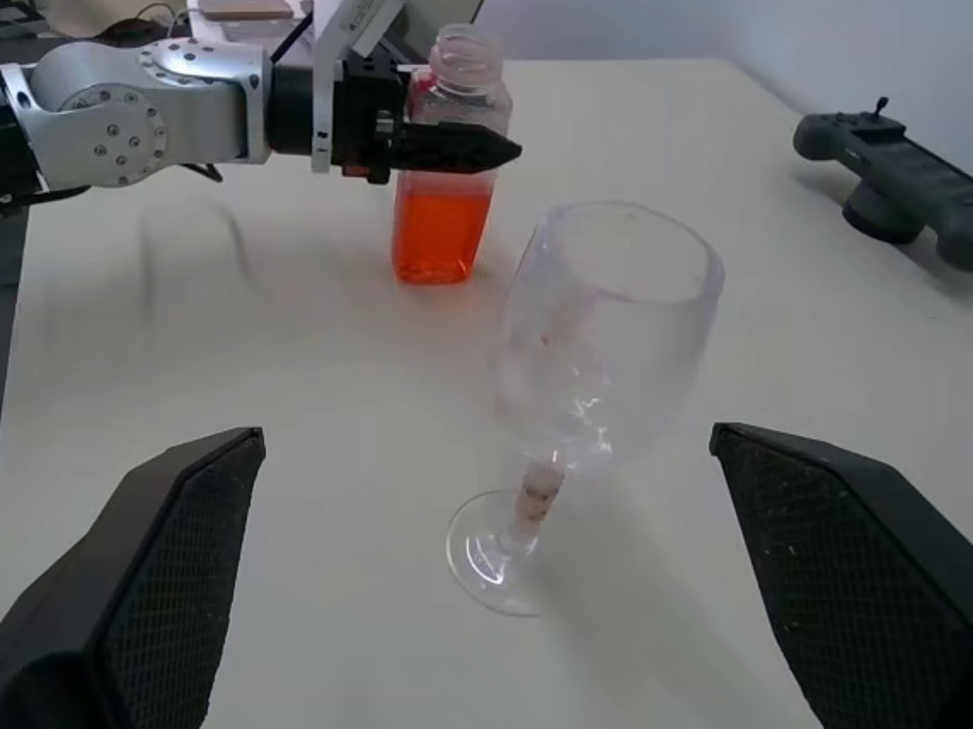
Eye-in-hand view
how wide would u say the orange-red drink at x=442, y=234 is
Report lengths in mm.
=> 58 mm
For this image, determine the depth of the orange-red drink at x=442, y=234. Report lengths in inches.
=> 16.9 in
